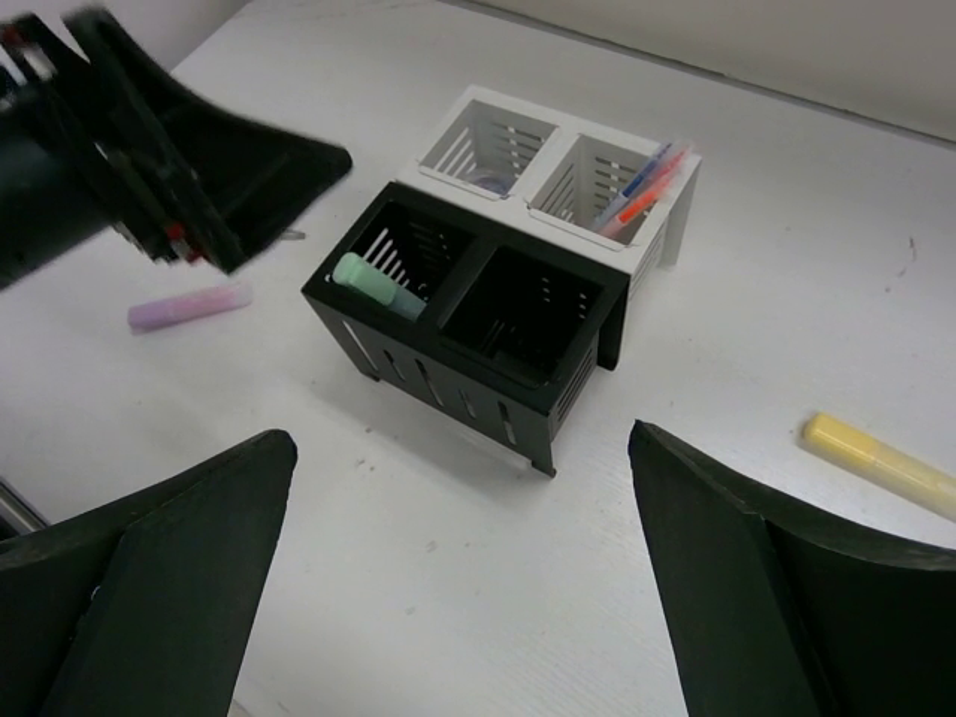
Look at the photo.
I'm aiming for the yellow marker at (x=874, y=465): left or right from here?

Right, that's it.

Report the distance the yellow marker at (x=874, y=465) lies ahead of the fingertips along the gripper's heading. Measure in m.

Estimated 0.121 m.

